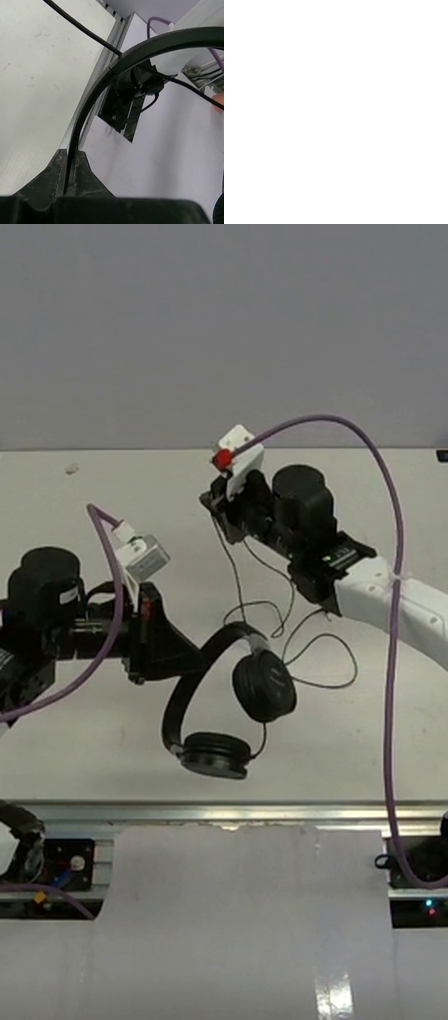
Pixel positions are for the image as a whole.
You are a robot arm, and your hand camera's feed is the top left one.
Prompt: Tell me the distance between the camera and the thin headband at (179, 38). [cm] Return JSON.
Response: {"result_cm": 10.6}

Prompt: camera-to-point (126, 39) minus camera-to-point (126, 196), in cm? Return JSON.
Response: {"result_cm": 18.6}

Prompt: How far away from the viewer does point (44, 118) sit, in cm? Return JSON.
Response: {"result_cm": 43.9}

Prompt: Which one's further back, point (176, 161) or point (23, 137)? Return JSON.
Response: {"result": "point (176, 161)"}

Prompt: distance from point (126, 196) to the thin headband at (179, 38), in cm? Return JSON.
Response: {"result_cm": 44.6}

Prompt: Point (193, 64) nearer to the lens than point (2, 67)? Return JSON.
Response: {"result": false}

